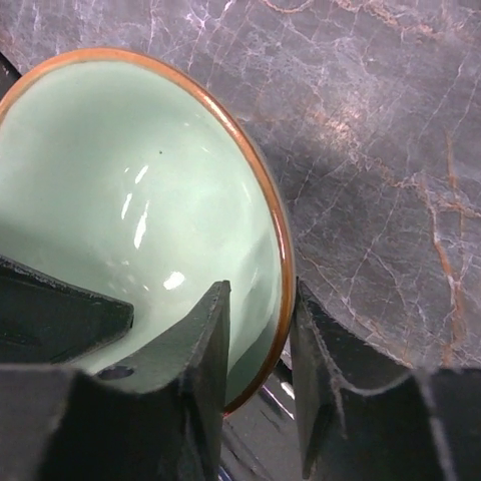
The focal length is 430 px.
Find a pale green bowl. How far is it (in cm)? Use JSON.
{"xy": [129, 202], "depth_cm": 16.4}
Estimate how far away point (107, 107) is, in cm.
13.8
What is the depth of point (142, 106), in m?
0.136
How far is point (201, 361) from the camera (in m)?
0.082
